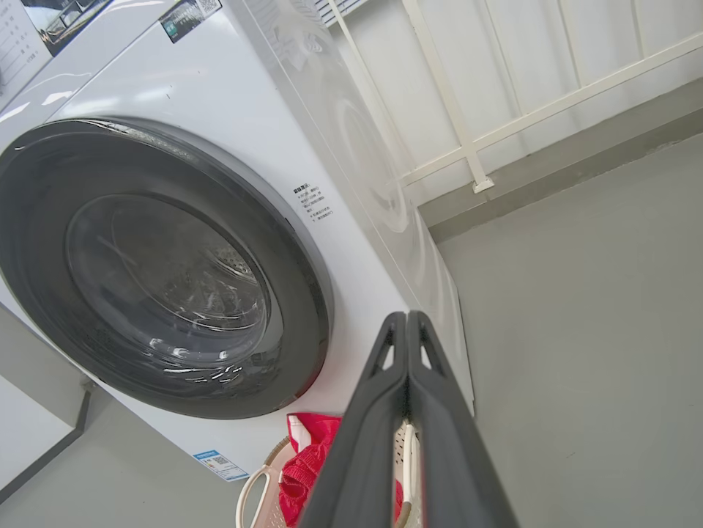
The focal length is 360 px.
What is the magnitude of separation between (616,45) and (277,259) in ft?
4.793

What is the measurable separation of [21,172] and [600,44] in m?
1.614

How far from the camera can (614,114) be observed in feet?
4.386

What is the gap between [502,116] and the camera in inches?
54.92

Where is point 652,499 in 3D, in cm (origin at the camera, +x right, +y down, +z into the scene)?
(40.6, 31.7, 40.4)

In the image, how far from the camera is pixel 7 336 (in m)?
1.927

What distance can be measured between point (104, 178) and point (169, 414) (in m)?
0.516

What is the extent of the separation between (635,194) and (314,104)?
1.012 m

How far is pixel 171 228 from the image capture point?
56.9 cm

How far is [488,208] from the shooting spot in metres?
1.341

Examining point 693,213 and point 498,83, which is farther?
point 498,83

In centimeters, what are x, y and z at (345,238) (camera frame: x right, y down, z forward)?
(-0.9, -3.5, 51.2)

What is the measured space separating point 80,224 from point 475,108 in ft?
4.361

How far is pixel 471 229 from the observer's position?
1.406 m

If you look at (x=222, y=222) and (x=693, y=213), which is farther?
(x=693, y=213)

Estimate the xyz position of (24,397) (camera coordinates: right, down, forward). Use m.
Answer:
(-1.543, 0.633, 1.769)

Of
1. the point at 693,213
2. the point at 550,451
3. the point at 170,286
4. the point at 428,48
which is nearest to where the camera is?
the point at 550,451

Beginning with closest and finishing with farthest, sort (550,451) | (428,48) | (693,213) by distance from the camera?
(550,451), (693,213), (428,48)

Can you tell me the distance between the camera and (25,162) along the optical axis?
49.2 cm

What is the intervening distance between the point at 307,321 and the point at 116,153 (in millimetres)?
314

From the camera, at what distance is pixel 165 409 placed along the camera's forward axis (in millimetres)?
726

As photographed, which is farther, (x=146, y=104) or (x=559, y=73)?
(x=559, y=73)

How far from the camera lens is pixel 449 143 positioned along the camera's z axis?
147.0 centimetres
